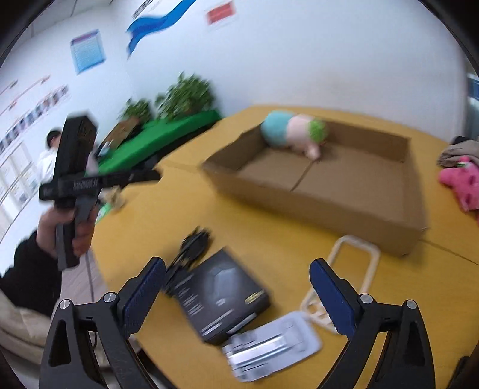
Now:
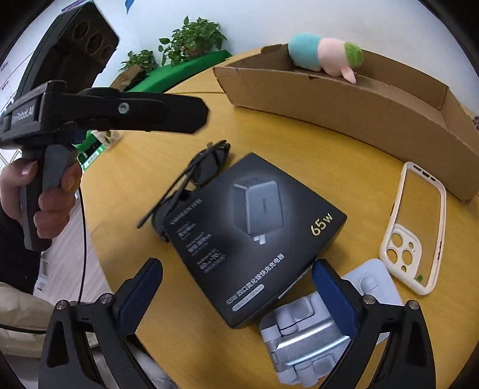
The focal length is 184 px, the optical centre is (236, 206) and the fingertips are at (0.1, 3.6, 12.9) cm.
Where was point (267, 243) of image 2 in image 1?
[225, 303]
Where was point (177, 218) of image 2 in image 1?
[178, 285]
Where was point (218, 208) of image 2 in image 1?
[201, 282]
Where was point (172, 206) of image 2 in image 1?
[173, 274]
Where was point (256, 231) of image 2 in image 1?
[219, 296]
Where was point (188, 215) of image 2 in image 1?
[185, 284]
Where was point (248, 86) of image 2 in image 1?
[223, 183]
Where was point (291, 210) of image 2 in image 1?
[238, 289]
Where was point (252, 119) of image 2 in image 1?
[228, 204]
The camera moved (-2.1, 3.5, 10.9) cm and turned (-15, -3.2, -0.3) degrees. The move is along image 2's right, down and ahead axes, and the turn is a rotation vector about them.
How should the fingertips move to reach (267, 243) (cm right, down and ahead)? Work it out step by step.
Same point in image 1: (225, 303)
Lens distortion: too large to triangulate
Depth ~ 10.6 cm
Right of the camera = (x - centre x) * depth / focal length = (267 - 236) * 10.6 / 184 = 1.8 cm
Down from the camera = (y - centre y) * depth / focal length = (243 - 206) * 10.6 / 184 = 2.1 cm
From the fingertips = (right, down, depth) - fingertips = (1.8, 2.1, 10.6) - (0.1, 3.6, 12.9) = (1.7, -1.5, -2.3) cm
Would closing now pinch that exact spot? no
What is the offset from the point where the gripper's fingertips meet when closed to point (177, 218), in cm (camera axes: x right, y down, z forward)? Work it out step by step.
Same point in image 1: (178, 285)
Lens distortion: too large to triangulate
Depth ~ 13.2 cm
Right of the camera ~ -4.4 cm
Down from the camera ~ 0.9 cm
From the fingertips = (right, down, depth) - fingertips = (-4.4, 0.9, 13.2) - (0.1, 3.6, 12.9) = (-4.5, -2.7, 0.3) cm
Would closing now pinch that exact spot? no
